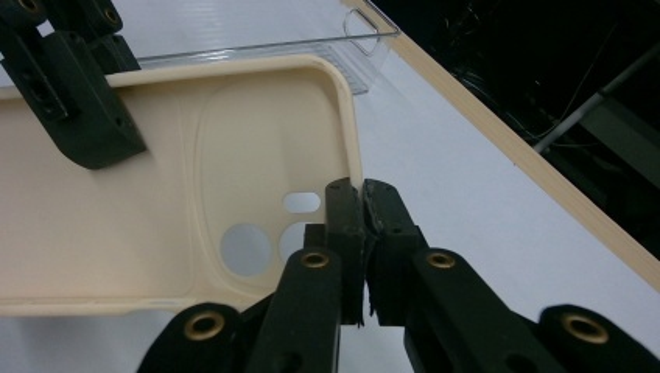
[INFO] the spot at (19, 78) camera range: 99 millimeters
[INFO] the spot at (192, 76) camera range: 92 millimeters
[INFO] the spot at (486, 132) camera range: 435 millimeters
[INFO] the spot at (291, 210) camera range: 99 millimeters
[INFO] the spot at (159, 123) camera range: 99 millimeters
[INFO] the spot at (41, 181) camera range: 109 millimeters
